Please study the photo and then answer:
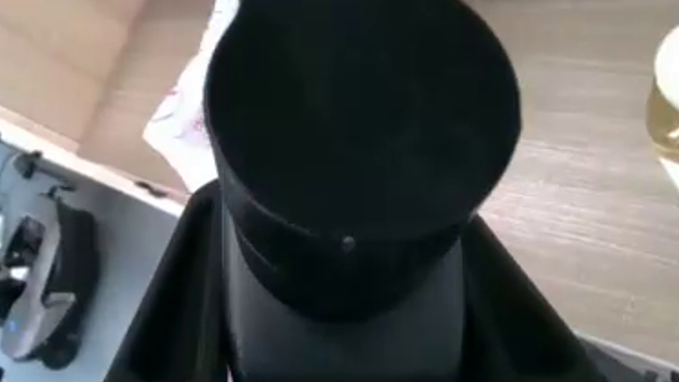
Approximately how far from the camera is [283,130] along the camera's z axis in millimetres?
62

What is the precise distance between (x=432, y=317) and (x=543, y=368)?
0.056ft

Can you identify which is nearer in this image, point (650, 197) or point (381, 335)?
point (381, 335)

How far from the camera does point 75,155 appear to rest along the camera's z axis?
103.2 cm

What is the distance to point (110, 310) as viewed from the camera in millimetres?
2111

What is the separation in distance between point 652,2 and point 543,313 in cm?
48.3

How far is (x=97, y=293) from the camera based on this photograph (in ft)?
7.230

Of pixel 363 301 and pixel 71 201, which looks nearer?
pixel 363 301

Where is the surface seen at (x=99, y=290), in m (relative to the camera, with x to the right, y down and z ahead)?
(-0.939, 0.388, 2.210)

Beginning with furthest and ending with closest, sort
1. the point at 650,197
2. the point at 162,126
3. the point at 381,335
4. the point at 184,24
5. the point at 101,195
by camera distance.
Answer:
the point at 101,195 > the point at 184,24 > the point at 162,126 > the point at 650,197 > the point at 381,335

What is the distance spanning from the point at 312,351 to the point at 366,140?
0.123 ft

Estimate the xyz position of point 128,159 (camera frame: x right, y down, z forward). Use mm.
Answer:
(-339, -51, 924)

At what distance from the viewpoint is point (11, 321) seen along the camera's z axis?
2099 mm

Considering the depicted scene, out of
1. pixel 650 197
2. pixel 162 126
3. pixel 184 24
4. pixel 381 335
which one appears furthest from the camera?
pixel 184 24

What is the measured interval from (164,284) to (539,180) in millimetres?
442

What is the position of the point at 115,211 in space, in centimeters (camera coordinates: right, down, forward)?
(-92.4, 8.6, 236.1)

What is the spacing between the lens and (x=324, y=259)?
0.209 feet

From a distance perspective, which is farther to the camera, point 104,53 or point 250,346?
point 104,53

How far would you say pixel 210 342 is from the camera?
0.086 meters

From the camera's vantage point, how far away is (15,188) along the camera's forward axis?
305.3 centimetres

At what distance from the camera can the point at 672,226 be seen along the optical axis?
16.79 inches
